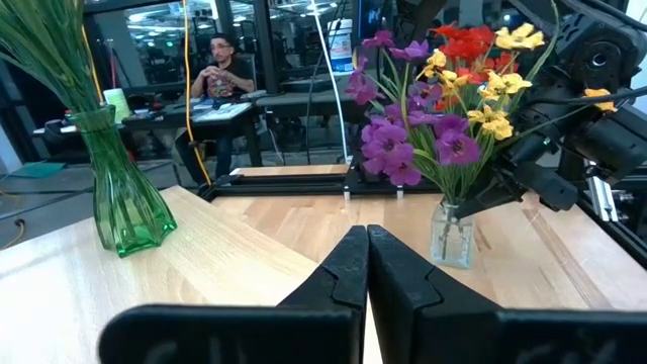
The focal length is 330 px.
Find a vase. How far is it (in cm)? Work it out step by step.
Position in the image: (133, 217)
Edge pixels: (100, 108), (143, 249)
Size in pixels = √((143 - 100)² + (249 - 108)²) = 147 px
True size ≈ 12.7 cm
Depth = focal length × true size / size in pixels = 330 × 12.7 / 147 = 28.5 cm
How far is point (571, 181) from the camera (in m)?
0.584
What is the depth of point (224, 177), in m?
0.811
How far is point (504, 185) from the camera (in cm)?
38.9
